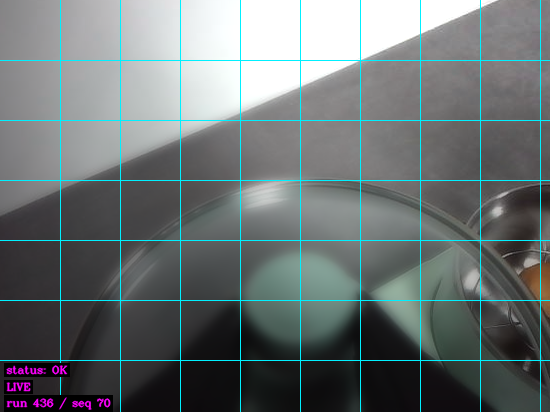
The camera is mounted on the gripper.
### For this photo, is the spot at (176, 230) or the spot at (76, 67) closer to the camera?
The spot at (176, 230)

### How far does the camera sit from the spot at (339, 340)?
Approximately 0.106 m

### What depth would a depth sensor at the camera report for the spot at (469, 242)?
Approximately 0.168 m

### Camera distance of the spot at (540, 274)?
Approximately 0.286 m

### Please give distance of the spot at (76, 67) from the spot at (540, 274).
Approximately 0.442 m

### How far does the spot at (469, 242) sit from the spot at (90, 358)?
Approximately 0.142 m

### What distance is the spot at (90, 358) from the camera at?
Approximately 0.161 m

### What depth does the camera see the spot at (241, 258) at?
Approximately 0.190 m

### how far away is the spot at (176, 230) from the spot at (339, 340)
Approximately 0.098 m

